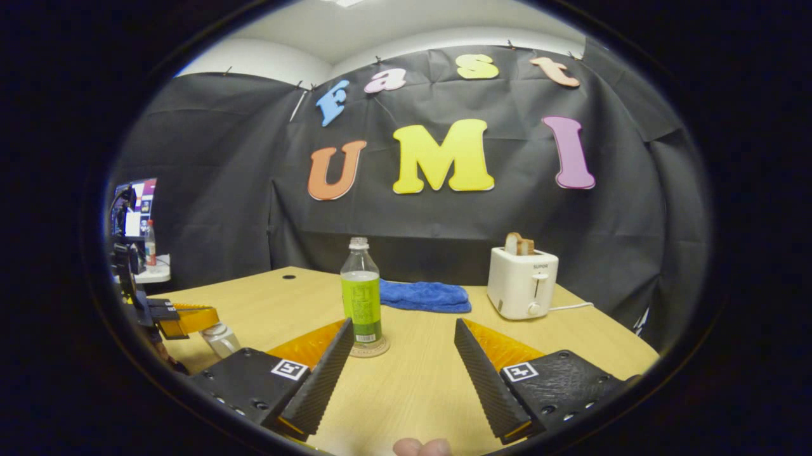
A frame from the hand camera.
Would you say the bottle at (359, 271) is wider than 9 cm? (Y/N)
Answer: N
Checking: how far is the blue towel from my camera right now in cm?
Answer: 51.7 cm
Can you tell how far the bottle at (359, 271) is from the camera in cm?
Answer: 29.1 cm
